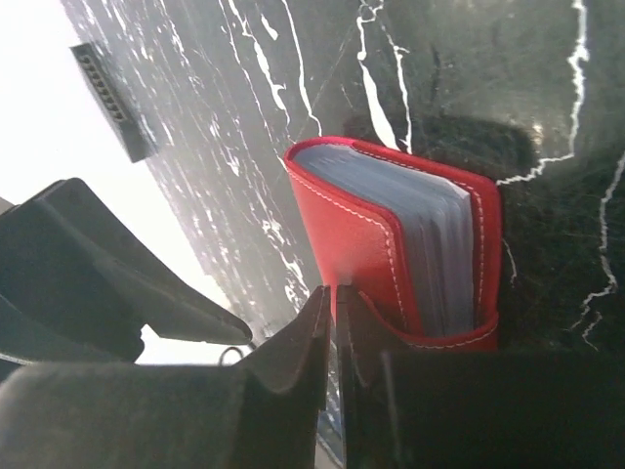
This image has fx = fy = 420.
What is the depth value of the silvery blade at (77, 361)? Not in the image.
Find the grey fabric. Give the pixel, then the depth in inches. Can't see any grey fabric.
